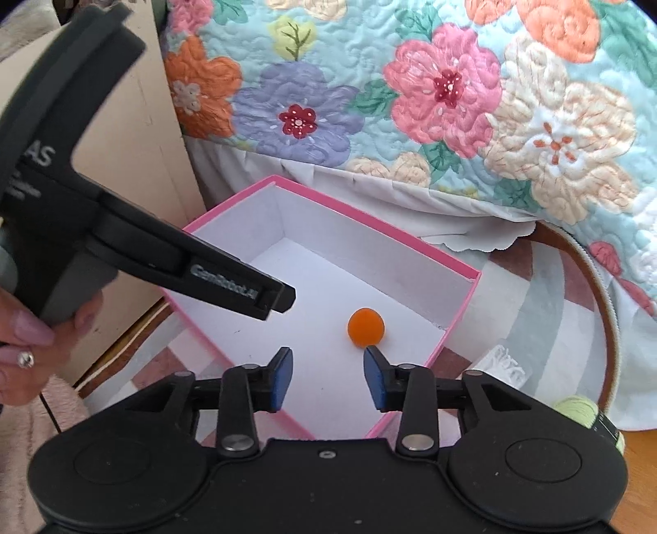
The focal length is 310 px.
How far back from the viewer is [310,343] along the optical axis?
13.52 inches

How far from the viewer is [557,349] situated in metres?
0.292

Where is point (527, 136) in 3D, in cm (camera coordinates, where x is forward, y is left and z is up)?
(20.4, -17.8, 13.2)

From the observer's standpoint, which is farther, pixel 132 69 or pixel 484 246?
pixel 484 246

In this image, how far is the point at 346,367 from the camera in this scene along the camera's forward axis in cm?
32.2

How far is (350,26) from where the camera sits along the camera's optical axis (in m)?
0.263

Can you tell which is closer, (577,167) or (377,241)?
(577,167)

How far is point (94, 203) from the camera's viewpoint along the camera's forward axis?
0.067 metres

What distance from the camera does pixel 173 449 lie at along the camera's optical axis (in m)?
0.051

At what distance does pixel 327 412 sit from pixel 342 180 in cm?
27.9

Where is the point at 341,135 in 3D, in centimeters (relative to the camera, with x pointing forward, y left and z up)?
(35.0, -1.8, 18.6)

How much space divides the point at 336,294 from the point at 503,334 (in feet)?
0.718

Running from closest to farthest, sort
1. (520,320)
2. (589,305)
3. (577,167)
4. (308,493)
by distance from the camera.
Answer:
(308,493)
(577,167)
(589,305)
(520,320)

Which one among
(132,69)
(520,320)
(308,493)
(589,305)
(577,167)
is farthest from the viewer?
(520,320)

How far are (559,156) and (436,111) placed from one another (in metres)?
0.153

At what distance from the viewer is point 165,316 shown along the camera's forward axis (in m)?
0.378

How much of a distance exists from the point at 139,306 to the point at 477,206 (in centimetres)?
45.8

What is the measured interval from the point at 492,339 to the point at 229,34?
480 millimetres

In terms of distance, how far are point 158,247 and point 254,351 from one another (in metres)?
0.272

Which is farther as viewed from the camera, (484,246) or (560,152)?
(484,246)

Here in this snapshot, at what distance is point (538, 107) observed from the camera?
17.6 cm

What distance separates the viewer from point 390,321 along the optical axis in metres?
0.356

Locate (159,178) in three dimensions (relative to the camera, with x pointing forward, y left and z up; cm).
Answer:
(31.9, 20.6, 13.1)
